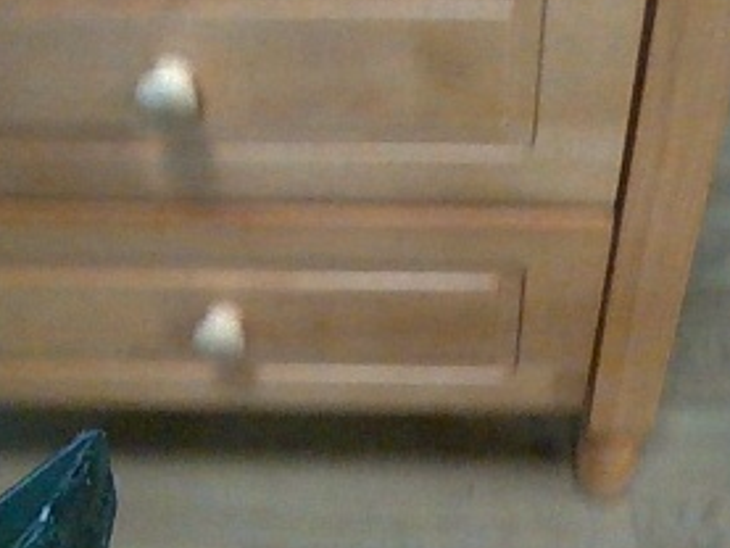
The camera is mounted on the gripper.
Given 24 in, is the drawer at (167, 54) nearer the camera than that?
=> yes
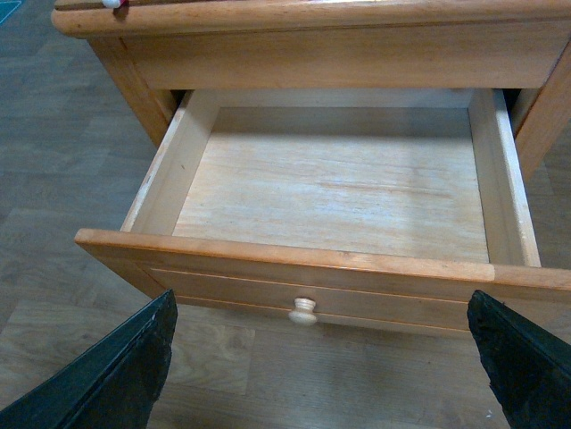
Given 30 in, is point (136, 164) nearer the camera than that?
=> no
